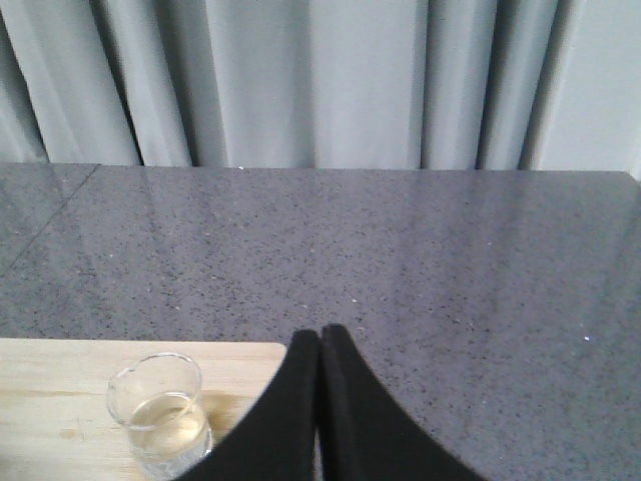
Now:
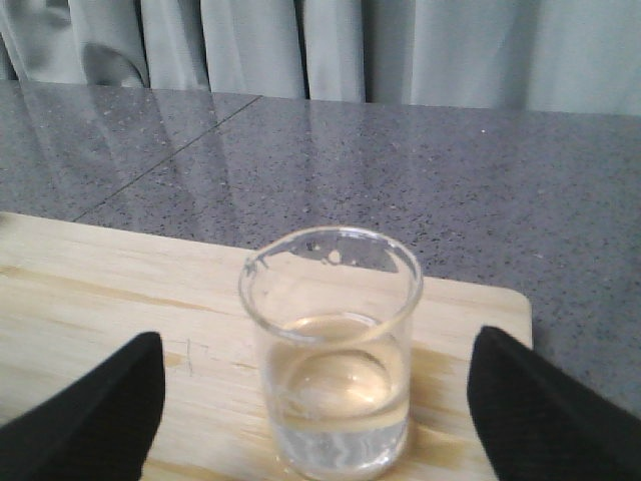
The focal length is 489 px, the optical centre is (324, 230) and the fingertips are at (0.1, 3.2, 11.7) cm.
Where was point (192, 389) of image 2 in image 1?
[86, 450]
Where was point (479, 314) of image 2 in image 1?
[257, 364]
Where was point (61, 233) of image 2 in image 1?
out of view
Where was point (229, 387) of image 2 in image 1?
[109, 443]
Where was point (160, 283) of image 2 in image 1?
[47, 379]
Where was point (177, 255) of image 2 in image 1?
[55, 353]
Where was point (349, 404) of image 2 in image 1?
[178, 441]
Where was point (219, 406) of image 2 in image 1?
[105, 456]
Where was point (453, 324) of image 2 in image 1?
[242, 373]
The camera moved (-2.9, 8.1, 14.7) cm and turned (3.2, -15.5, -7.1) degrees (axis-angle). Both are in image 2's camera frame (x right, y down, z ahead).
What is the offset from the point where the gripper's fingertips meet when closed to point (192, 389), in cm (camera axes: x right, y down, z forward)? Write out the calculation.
Same point in image 1: (86, 450)
Lens distortion: small
With the camera's turn undone = (86, 450) rotated by (-3.2, 15.5, 7.1) degrees = (206, 440)
Disparity in y = 440 - 389 = 51 px
Pixels from centre = 440 - 230 = 210 px
Depth = (focal length · move down - pixels from centre · move ahead) / disparity = (489 · 8.1 - 210 · 14.7) / 51 = (3960.9 - 3087) / 51 = 873.9 / 51 = 17.1 cm
Right of the camera = (x - centre x) · depth / focal length = (192 - 324) · 17.1 / 489 = -4.6 cm
Down from the camera = (y - centre y) · depth / focal length = (389 - 230) · 17.1 / 489 = 5.6 cm
Offset = (right, down, depth) - fingertips = (-4.6, 5.6, 17.1) - (0.1, 3.2, 11.7) = (-4.7, 2.4, 5.4) cm
Would the fingertips close on that exact spot? no
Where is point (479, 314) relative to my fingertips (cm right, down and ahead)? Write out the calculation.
Same point in image 1: (257, 364)
Lens distortion: small
With the camera's turn undone = (257, 364) rotated by (-3.2, 15.5, 7.1) degrees = (372, 392)
Disparity in x = 372 - 479 = -107 px
Pixels from centre = 372 - 324 = 48 px
Depth = (focal length · move right - pixels from centre · move ahead) / disparity = (489 · (-2.9) - 48 · 14.7) / (-107) = (-1418.1 - 705.6) / (-107) = -2123.7 / (-107) = 19.8 cm
Right of the camera = (x - centre x) · depth / focal length = (479 - 324) · 19.8 / 489 = 6.3 cm
Down from the camera = (y - centre y) · depth / focal length = (314 - 230) · 19.8 / 489 = 3.4 cm
Offset = (right, down, depth) - fingertips = (6.3, 3.4, 19.8) - (0.1, 3.2, 11.7) = (6.2, 0.2, 8.1) cm
Would the fingertips close on that exact spot? no
